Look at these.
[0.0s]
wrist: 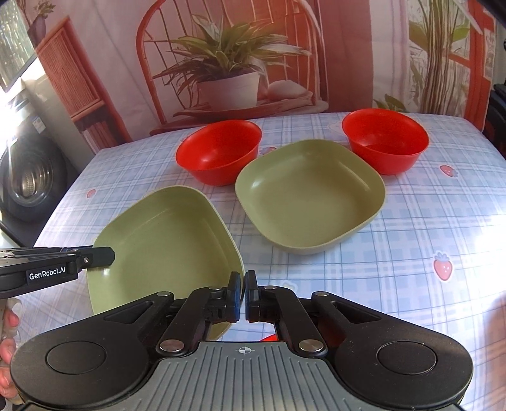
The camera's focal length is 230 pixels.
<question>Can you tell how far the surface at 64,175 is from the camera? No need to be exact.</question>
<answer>1099 millimetres</answer>
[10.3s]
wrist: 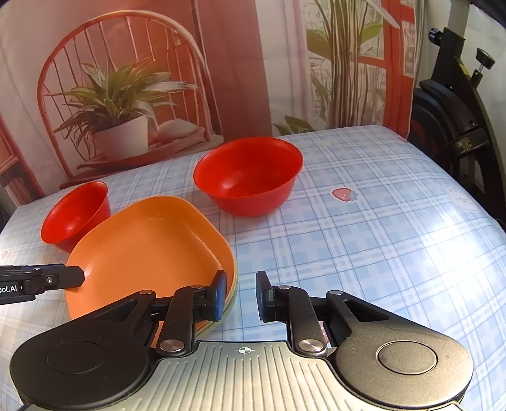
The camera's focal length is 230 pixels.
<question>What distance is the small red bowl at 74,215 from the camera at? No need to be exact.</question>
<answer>293 millimetres</answer>
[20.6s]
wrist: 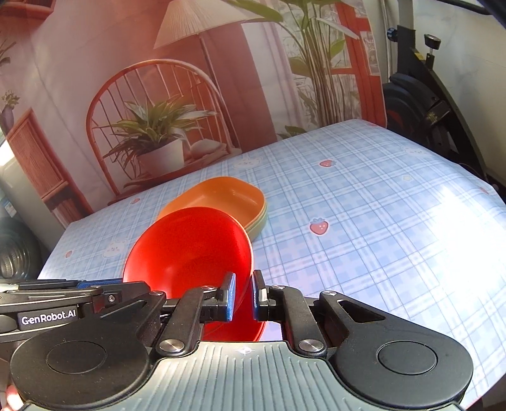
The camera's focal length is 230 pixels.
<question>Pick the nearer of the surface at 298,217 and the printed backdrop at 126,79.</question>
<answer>the surface at 298,217</answer>
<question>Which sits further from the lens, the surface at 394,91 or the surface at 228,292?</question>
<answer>the surface at 394,91</answer>
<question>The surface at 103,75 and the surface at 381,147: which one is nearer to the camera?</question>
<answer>the surface at 381,147</answer>
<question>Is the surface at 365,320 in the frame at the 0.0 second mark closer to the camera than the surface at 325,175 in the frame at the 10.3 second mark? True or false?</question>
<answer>true</answer>
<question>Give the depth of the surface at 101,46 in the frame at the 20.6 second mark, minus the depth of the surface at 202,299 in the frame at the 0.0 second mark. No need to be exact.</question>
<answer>327 millimetres</answer>
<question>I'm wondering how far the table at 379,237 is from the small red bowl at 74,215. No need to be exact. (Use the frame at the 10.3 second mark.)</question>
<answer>402 millimetres</answer>
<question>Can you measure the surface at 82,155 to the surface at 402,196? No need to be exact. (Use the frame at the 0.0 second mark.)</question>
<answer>1545 millimetres</answer>
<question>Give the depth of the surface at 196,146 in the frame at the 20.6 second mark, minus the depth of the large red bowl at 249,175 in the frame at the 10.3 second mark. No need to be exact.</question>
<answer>352 millimetres</answer>
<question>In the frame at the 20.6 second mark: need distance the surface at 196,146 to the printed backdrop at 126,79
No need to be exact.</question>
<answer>288 millimetres</answer>
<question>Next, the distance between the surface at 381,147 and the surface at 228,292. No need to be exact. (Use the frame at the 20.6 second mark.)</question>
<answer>439 millimetres</answer>
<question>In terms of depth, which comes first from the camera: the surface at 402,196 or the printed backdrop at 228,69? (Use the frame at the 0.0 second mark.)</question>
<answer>the surface at 402,196</answer>
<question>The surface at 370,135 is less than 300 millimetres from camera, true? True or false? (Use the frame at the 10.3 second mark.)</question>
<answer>false</answer>
